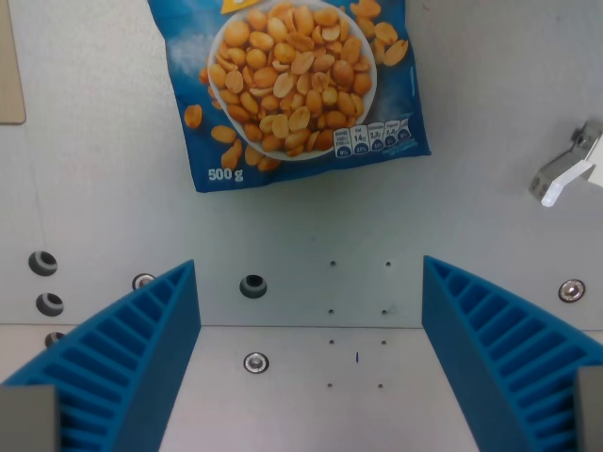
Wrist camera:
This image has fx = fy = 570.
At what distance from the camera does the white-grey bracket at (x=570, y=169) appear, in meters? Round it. 0.33m
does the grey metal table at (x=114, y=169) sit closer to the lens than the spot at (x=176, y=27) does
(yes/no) No
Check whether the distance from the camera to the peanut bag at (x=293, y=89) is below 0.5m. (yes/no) Yes
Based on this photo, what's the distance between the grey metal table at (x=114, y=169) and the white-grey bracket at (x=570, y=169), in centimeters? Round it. 27cm
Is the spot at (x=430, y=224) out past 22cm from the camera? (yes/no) Yes
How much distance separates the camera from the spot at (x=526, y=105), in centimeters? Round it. 33cm
